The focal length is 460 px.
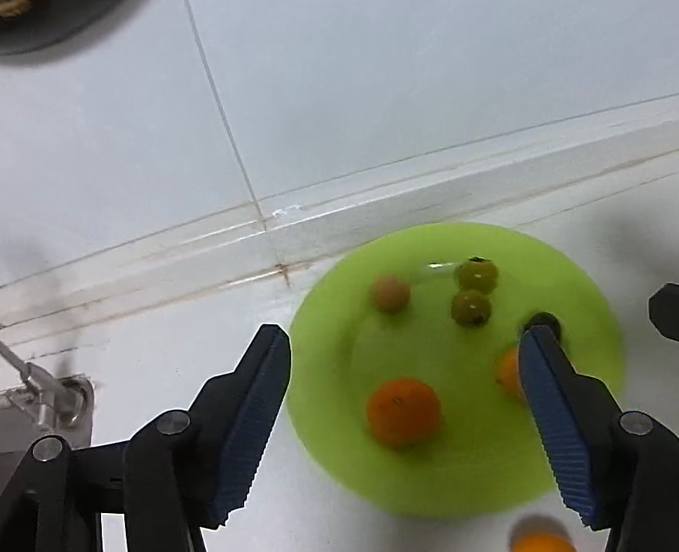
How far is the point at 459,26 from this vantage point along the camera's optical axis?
0.880 feet

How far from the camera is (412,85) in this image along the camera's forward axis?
298 millimetres

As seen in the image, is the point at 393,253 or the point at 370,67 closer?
the point at 370,67

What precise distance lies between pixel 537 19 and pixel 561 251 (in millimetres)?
181

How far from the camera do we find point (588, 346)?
0.261 m

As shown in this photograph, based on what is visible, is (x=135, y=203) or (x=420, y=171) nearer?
(x=135, y=203)

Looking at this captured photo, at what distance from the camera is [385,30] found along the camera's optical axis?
0.264m

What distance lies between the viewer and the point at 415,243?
1.132ft

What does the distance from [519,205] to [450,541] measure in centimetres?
27.8

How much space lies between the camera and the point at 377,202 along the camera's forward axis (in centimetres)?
35.2

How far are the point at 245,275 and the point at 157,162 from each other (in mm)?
119

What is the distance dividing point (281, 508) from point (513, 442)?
144mm

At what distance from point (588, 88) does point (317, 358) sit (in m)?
0.306

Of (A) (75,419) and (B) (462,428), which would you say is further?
(A) (75,419)

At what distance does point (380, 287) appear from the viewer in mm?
315

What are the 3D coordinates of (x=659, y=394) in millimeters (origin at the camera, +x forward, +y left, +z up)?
(239, -202, -85)

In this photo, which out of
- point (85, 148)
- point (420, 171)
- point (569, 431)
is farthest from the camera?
point (420, 171)

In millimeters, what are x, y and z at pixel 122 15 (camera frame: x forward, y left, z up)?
(222, 137, 148)

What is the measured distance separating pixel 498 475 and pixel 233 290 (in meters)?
0.248

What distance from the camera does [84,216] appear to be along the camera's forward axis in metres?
0.321

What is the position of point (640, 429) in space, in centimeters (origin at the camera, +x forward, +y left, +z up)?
(6.7, -5.2, -3.0)

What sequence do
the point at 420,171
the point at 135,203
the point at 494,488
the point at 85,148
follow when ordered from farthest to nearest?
1. the point at 420,171
2. the point at 135,203
3. the point at 85,148
4. the point at 494,488

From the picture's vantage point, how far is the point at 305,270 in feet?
1.237
